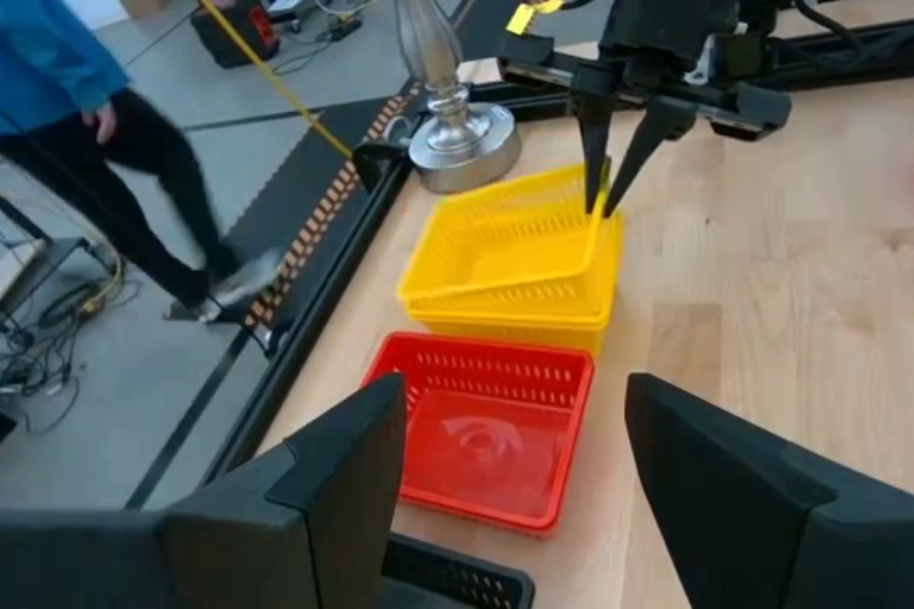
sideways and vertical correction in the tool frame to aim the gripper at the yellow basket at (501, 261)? The in-plane displacement from the gripper axis to the yellow basket at (501, 261) amounts to 1.9 cm to the right and 7.0 cm down.
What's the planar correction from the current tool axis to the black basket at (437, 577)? I'd say 2.7 cm to the left and 18.9 cm down.
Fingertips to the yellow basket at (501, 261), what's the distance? 38.0 cm, roughly.
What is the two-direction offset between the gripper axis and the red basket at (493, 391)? To center the red basket at (493, 391) on the tool axis, the gripper moves 0.8 cm to the right and 13.6 cm down.
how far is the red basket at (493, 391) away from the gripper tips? I'd put it at 29.0 cm.
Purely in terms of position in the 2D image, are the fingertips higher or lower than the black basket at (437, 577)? The fingertips are higher in the 2D image.
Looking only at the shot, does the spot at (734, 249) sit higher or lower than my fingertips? The spot at (734, 249) is higher in the shot.
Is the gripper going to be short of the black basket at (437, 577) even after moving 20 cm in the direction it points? nope
